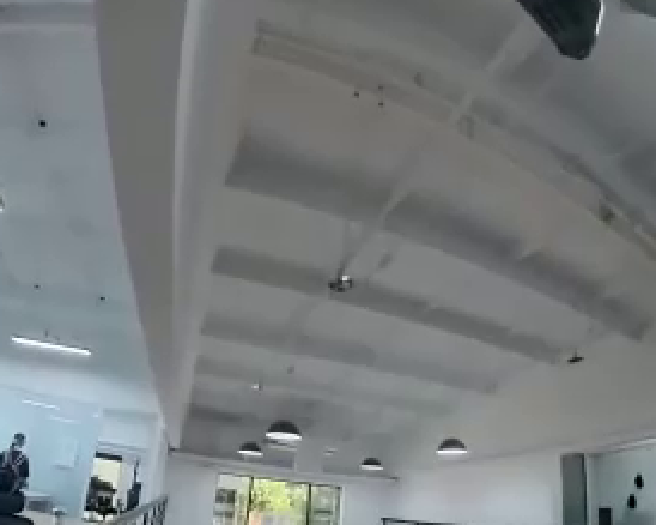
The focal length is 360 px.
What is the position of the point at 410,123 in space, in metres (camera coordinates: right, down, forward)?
(0.607, -1.039, 2.759)

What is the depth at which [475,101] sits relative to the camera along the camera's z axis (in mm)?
2355

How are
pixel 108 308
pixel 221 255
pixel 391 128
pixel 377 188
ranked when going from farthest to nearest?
pixel 108 308 → pixel 221 255 → pixel 377 188 → pixel 391 128

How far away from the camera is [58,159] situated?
9.459 ft

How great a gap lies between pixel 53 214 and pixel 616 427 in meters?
8.63

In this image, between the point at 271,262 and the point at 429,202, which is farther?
the point at 271,262

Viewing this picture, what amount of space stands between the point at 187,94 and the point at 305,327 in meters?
4.55

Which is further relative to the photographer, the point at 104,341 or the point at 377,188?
the point at 104,341

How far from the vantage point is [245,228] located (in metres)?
3.85

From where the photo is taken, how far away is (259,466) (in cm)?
567.1

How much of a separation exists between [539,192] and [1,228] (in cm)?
570.4

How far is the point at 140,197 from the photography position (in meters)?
1.22

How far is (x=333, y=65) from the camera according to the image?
2.20m

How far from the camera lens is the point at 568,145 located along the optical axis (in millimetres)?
2498

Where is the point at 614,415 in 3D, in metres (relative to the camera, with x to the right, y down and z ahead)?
(4.981, 2.211, 5.022)

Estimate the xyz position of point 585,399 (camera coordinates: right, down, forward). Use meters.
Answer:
(4.638, 2.081, 5.470)

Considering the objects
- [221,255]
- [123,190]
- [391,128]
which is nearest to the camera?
[123,190]

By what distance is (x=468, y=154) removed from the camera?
2968mm

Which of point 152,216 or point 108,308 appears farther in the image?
point 108,308

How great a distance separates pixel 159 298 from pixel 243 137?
1636 mm

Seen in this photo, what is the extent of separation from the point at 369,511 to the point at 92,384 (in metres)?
5.78

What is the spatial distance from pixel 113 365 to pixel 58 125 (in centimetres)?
433.4

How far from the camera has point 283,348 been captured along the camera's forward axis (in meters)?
5.51
